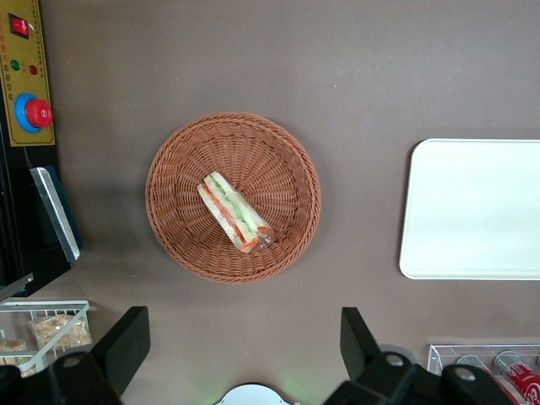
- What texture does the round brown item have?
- It has a woven, wicker-like texture.
- Is the sandwich located at column 235, row 212 positioned less than 6 inches from the arm's fingertips? (yes/no)
- no
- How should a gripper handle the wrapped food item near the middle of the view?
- Gently, without squeezing hard
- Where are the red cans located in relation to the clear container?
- The red cans are inside the clear container at the lower right.
